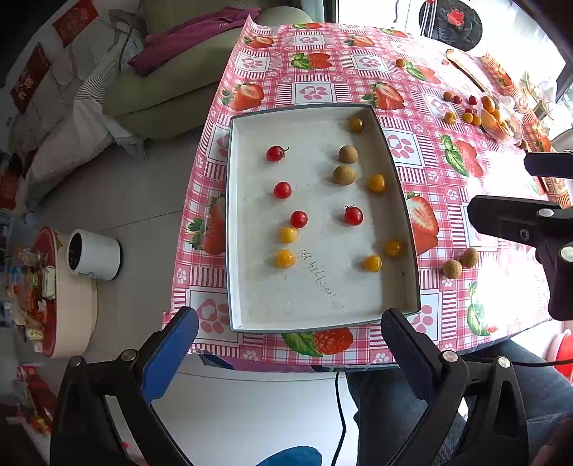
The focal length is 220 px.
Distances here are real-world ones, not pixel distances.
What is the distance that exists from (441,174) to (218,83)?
2.822ft

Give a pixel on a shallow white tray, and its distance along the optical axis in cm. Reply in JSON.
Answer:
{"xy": [315, 308], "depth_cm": 24.3}

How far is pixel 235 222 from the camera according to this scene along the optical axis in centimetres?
27.0

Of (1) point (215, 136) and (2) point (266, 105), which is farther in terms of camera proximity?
(2) point (266, 105)

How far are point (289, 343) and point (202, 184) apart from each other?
0.230 meters

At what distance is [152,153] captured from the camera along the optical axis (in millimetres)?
1044

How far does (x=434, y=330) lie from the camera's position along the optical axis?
0.724 ft

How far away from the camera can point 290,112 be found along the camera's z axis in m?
0.278

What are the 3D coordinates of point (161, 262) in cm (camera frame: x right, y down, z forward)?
(-58.8, 8.2, 89.9)

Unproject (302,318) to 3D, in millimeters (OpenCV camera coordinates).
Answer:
(15, 84, 243)

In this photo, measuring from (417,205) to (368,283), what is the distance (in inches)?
4.98

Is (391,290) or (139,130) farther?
(139,130)

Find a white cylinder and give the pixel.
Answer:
(93, 255)

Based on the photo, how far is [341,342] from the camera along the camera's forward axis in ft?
0.766

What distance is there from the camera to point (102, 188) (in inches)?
41.86

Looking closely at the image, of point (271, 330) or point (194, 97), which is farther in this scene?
point (194, 97)

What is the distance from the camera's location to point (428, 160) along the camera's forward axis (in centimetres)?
26.8

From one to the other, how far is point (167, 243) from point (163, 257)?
0.233 ft

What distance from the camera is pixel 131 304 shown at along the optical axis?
0.878 m
